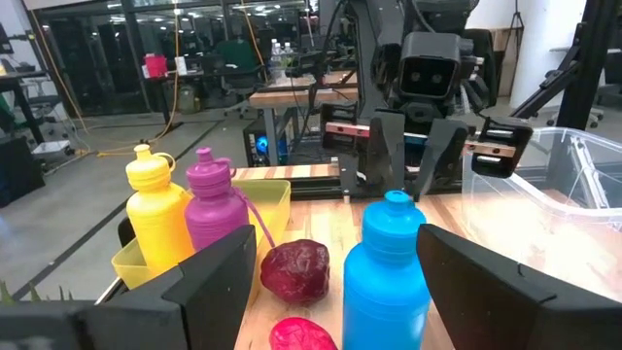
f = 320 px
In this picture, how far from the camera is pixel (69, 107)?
~472.8 cm
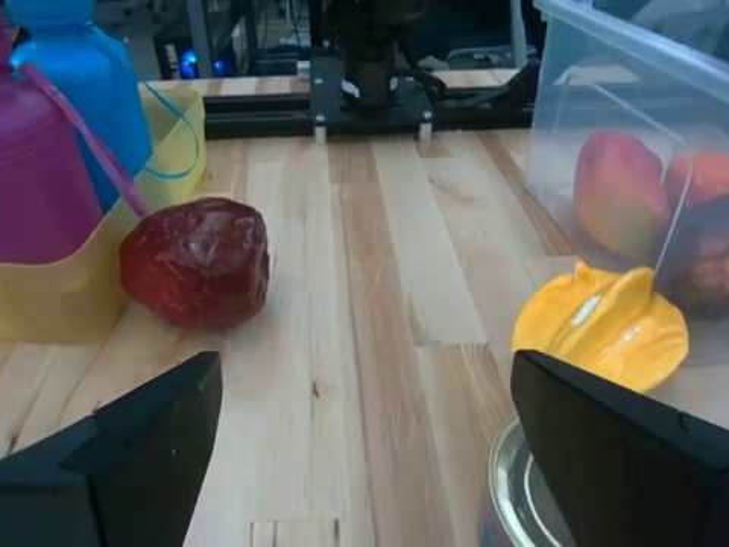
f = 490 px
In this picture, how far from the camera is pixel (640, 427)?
~7.2 cm
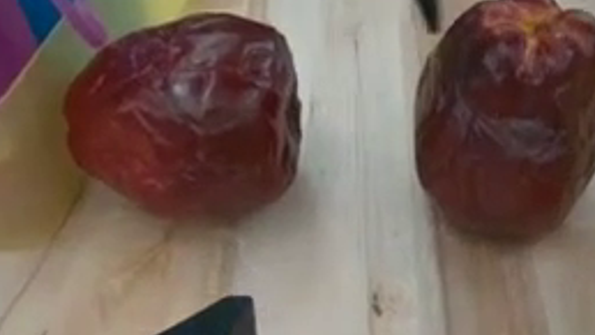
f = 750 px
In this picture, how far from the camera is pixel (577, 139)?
~24.0 cm
